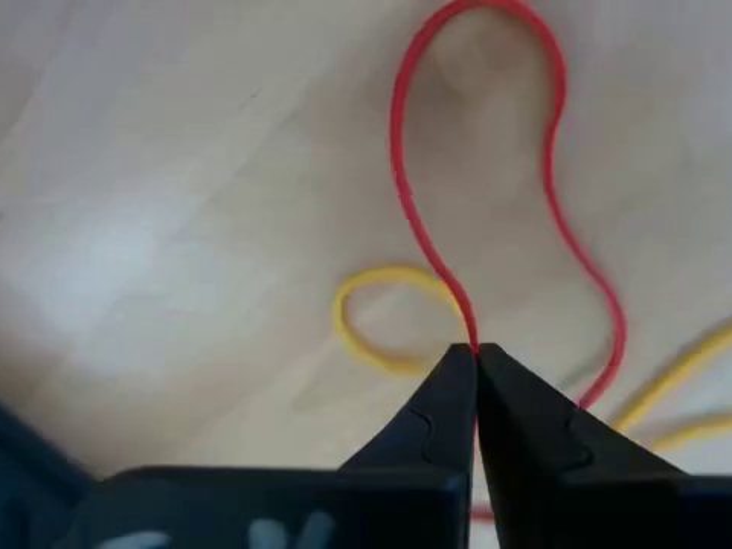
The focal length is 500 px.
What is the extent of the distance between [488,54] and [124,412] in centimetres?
16.1

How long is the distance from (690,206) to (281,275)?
9.8cm

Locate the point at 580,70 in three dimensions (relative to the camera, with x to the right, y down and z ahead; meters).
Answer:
(0.042, -0.040, 0.093)

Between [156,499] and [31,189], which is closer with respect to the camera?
[156,499]

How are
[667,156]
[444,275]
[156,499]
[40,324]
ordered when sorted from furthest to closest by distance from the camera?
[40,324] > [444,275] > [667,156] > [156,499]

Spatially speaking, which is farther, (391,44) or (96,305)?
(96,305)

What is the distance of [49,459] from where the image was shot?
19.0cm

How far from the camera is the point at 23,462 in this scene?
7.26 inches

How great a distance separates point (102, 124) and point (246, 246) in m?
0.045

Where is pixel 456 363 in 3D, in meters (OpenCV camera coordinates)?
(0.017, 0.017, 0.091)

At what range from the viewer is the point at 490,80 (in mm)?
99

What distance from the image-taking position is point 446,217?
0.114 m

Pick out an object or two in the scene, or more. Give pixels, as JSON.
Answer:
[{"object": "red rubber band", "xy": [439, 229]}]

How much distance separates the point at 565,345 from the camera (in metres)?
0.120

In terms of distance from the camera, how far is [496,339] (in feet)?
0.409

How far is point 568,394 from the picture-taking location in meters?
0.126

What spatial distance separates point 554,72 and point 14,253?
0.157 meters

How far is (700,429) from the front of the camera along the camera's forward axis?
0.394ft
